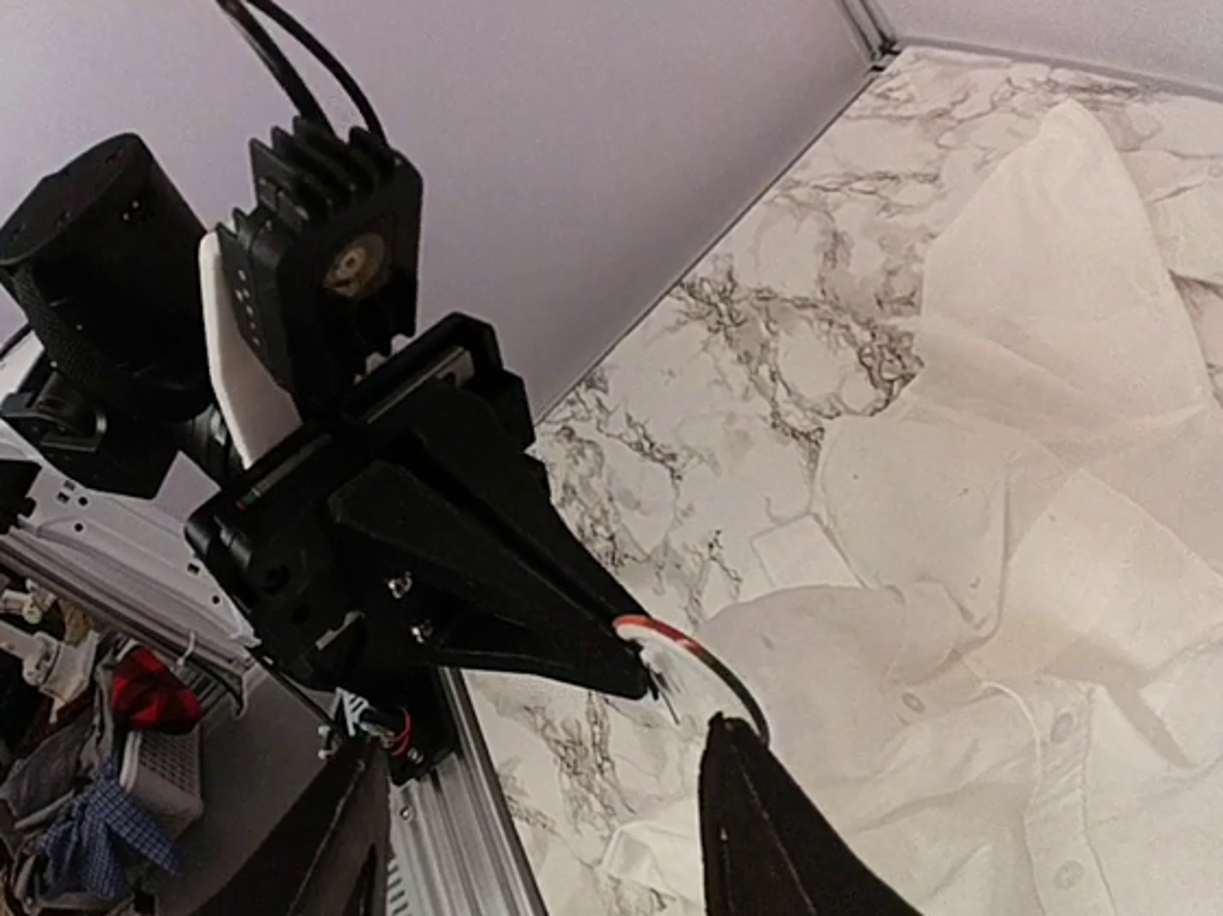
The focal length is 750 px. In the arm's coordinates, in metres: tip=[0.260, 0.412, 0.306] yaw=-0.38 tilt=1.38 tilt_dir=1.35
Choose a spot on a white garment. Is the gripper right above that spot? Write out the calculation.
White garment: at (1008, 718)
Spot straight below the gripper: (903, 883)
Error right in the image ≈ 0.048 m
Error up in the image ≈ 0.048 m
Image right, in the arm's axes = (cos(yaw), sin(yaw)) = (cos(-0.38), sin(-0.38)) = (0.929, -0.371)
Image up, in the arm's axes = (-sin(yaw), cos(yaw)) = (0.371, 0.929)
Move = error right × image right + error up × image up = 0.048 × (0.929, -0.371) + 0.048 × (0.371, 0.929) = (0.062, 0.027) m
New position = tip + move = (0.260, 0.412) + (0.062, 0.027) = (0.322, 0.439) m
Length of the move = √(0.062² + 0.027²) = 0.068 m
Lined up (within 0.02 m)? 0.068 ≥ 0.02, so no
